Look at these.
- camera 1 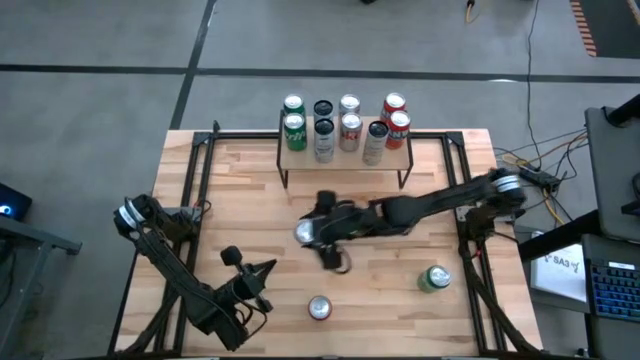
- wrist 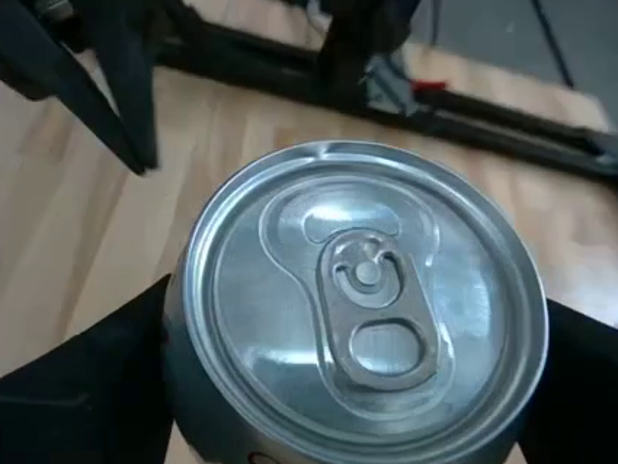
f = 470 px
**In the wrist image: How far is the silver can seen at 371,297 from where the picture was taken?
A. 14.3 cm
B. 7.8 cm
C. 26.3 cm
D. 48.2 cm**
B. 7.8 cm

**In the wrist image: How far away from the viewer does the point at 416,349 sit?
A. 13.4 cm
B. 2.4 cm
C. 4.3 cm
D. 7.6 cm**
D. 7.6 cm

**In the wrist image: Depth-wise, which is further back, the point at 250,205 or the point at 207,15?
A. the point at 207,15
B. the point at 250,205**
A. the point at 207,15

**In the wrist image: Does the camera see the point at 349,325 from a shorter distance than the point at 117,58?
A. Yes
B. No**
A. Yes

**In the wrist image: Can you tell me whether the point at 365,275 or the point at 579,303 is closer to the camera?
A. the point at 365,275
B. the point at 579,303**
A. the point at 365,275

